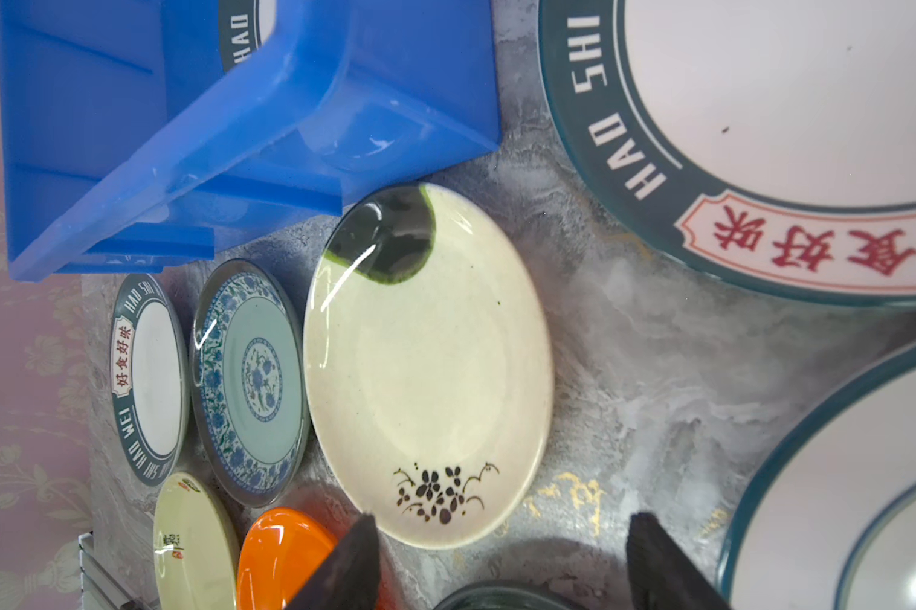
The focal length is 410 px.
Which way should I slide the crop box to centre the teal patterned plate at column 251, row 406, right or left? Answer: Left
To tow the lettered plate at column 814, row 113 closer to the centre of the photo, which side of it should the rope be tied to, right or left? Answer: Left
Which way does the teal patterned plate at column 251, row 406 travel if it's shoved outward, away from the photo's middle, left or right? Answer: Left
